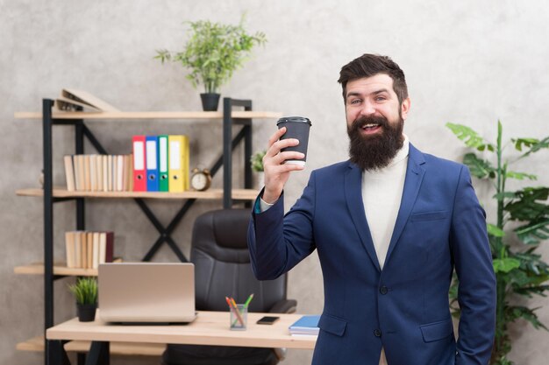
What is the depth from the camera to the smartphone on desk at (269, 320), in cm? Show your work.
Opposite edges: (256, 323), (279, 317)
True span parallel to the image plane ≈ 9.6 cm
Apparent span = sqrt((279 - 256)^2 + (323 - 317)^2) = 24 px
Focal length ≈ 720 px
Distance = focal length * true span / apparent span = 720 * 9.6 / 24 = 288.0 cm
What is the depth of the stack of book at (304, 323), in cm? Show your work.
Opposite edges: (288, 327), (319, 329)
True span parallel to the image plane ≈ 11.2 cm
Apparent span = sqrt((319 - 288)^2 + (329 - 327)^2) = 31 px
Distance = focal length * true span / apparent span = 720 * 11.2 / 31 = 260.1 cm
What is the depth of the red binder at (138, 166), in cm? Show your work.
Opposite edges: (139, 135), (139, 191)
True span parallel to the image plane ≈ 31.6 cm
Apparent span = 191 - 135 = 56 px
Distance = focal length * true span / apparent span = 720 * 31.6 / 56 = 406.3 cm
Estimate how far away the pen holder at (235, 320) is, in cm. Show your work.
Opposite edges: (238, 303), (238, 330)
True span parallel to the image plane ≈ 10.1 cm
Apparent span = 330 - 303 = 27 px
Distance = focal length * true span / apparent span = 720 * 10.1 / 27 = 269.3 cm
